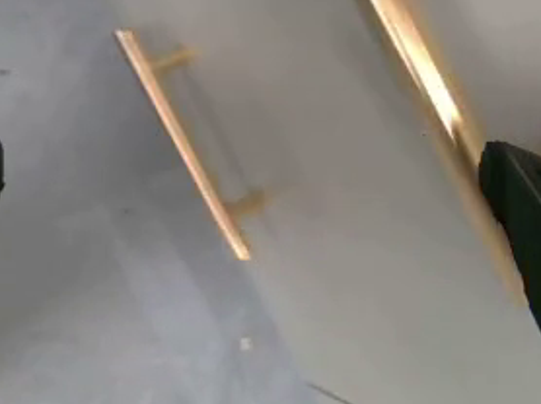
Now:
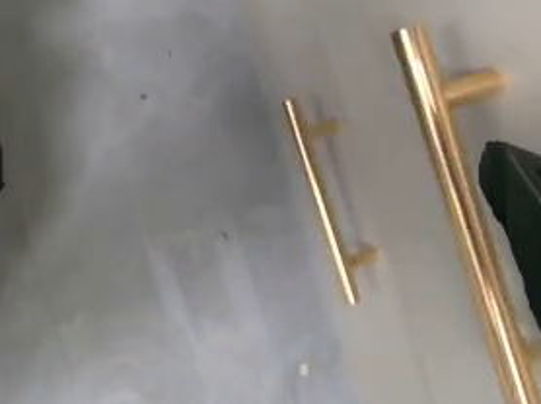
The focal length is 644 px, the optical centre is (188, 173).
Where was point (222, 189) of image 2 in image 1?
[115, 160]
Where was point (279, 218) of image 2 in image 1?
[186, 181]
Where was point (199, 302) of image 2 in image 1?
[111, 291]
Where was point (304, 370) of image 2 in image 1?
[246, 344]
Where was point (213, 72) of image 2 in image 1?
[80, 31]
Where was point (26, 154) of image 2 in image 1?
out of view
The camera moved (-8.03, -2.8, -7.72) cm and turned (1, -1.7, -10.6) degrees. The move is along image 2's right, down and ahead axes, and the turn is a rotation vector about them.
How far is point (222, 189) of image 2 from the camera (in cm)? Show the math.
Match in image 1: (115, 160)
Lens distortion: small
Corrected for the turn = (115, 160) rotated by (-1, 1.7, 10.6) degrees = (137, 160)
Parallax in x = 137 - 222 = -85 px
Pixels from centre = 137 - 188 = -51 px
Depth = (focal length * move right - pixels from centre * move ahead) / parallax = (644 * (-8.03) - (-51) * (-7.72)) / (-85) = (-5171.32 - 393.72) / (-85) = -5565.04 / (-85) = 65.5 cm
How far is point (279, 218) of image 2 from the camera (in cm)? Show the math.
Match in image 1: (186, 181)
Lens distortion: small
Corrected for the turn = (186, 181) rotated by (-1, 1.7, 10.6) degrees = (203, 193)
Parallax in x = 203 - 279 = -76 px
Pixels from centre = 203 - 188 = 15 px
Depth = (focal length * move right - pixels from centre * move ahead) / parallax = (644 * (-8.03) - 15 * (-7.72)) / (-76) = (-5171.32 - (-115.8)) / (-76) = -5055.52 / (-76) = 66.5 cm
